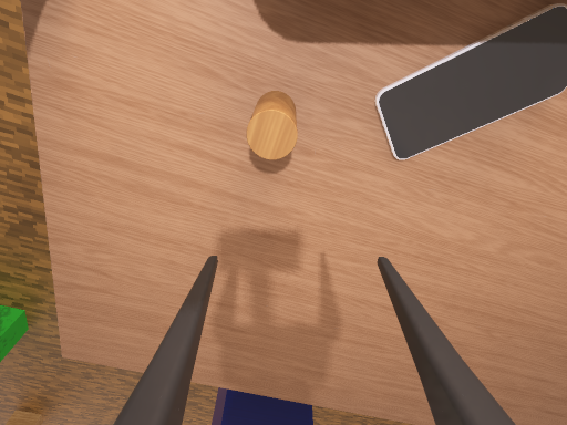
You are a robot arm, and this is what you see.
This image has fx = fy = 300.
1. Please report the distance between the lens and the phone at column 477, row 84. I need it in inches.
10.7 inches
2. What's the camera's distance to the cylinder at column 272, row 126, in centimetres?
23.1 centimetres
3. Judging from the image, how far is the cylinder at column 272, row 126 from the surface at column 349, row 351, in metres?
0.428 metres
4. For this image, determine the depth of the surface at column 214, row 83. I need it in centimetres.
28.4 centimetres
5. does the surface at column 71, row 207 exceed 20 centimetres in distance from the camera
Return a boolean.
True
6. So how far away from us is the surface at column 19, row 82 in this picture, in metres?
0.905 metres
